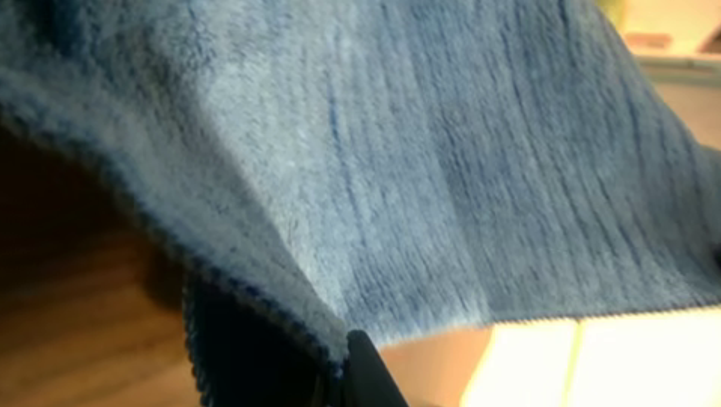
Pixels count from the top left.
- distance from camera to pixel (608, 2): 36.0cm
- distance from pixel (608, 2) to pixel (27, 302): 40.0cm
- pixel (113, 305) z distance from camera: 11.2cm
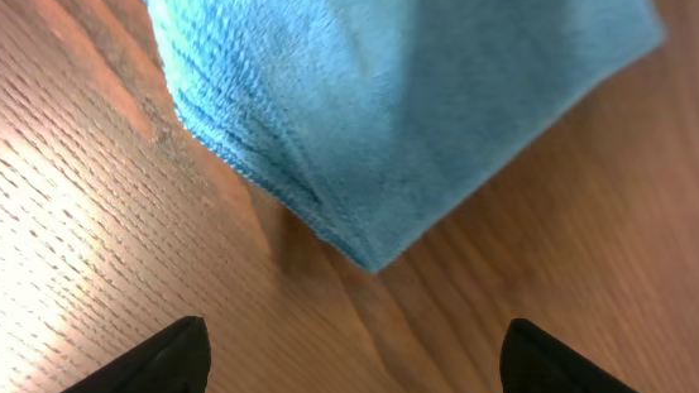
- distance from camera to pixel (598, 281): 21.7cm
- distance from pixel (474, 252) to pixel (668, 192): 12.0cm
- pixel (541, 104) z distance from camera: 18.4cm
